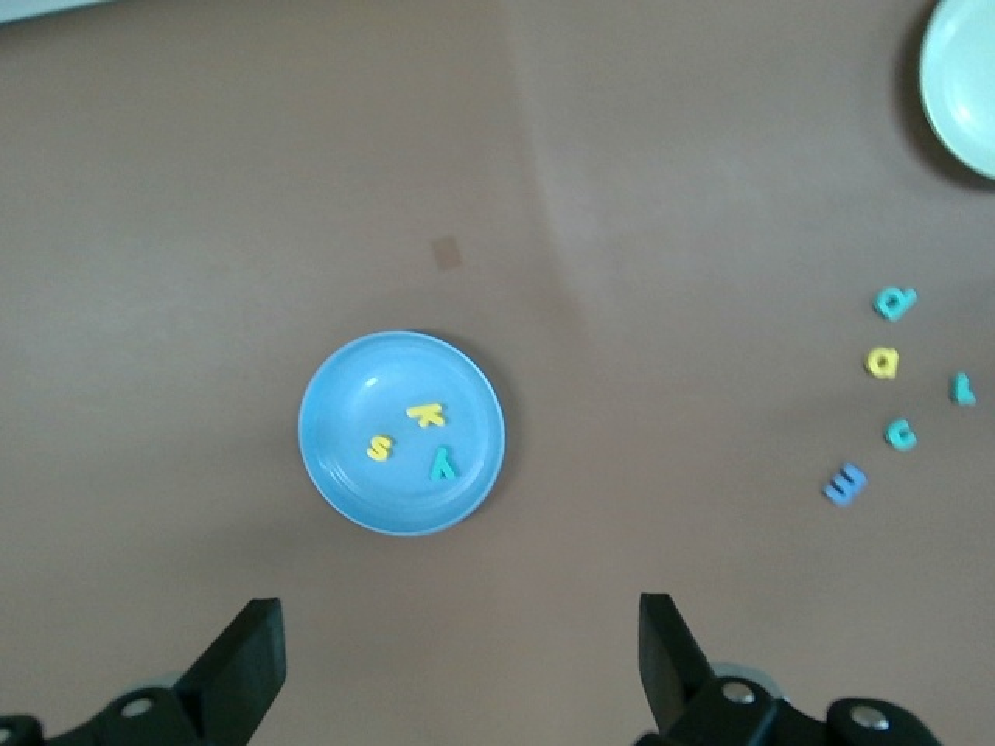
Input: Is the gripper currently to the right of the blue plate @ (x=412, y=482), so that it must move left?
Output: yes
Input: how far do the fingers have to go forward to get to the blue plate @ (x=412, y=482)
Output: about 430 millimetres
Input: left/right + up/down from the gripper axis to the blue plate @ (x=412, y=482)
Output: 80 millimetres left and 78 millimetres down
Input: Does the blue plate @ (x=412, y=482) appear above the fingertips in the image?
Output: yes
